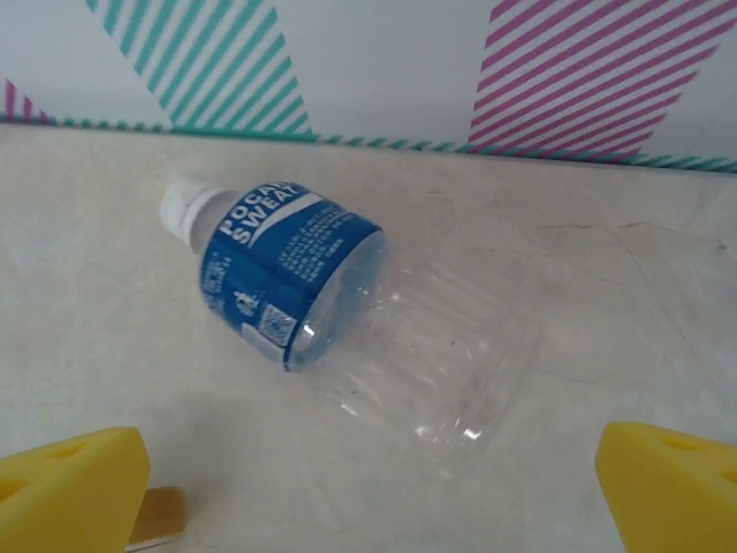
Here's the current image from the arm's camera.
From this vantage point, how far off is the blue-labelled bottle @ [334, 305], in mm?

172 millimeters

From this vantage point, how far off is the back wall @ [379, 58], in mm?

201 millimeters

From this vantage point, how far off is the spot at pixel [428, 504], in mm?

180 millimeters

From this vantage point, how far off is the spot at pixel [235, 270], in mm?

158 millimeters

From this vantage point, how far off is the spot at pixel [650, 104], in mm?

202 millimeters

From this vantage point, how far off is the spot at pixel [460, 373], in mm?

196 millimeters

